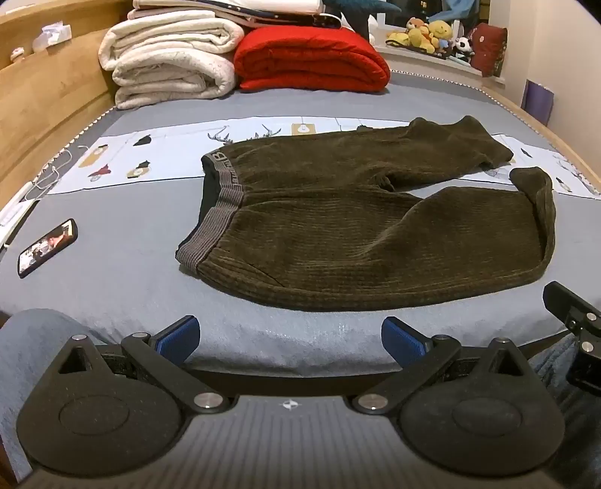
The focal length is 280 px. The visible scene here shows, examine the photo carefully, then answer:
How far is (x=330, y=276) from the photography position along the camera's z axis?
0.340m

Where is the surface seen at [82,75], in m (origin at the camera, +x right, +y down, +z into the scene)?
(-0.794, -0.666, 0.669)

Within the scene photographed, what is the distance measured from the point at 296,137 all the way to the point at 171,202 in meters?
0.304

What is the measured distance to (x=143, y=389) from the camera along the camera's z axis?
0.192 ft

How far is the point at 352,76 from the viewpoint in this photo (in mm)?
835

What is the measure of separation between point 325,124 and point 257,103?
0.268 meters

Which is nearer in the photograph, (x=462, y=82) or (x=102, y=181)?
(x=102, y=181)

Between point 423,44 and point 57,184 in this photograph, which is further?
point 423,44

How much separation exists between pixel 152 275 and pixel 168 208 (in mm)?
142

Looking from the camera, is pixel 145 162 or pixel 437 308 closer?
pixel 437 308

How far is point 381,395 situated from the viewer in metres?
0.062

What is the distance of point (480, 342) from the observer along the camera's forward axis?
0.281 m

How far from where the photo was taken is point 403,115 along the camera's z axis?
72.6 centimetres

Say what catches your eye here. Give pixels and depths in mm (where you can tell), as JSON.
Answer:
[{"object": "phone", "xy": [47, 248]}, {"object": "red quilt", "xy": [312, 60], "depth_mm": 795}, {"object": "sheet", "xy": [113, 282], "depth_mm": 332}]

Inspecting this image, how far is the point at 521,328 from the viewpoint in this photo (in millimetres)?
286

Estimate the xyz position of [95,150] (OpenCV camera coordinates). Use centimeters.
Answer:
(-58.4, -30.2, 64.4)

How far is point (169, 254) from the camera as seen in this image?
364 millimetres

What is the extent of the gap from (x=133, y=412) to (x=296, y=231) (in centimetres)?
34.9
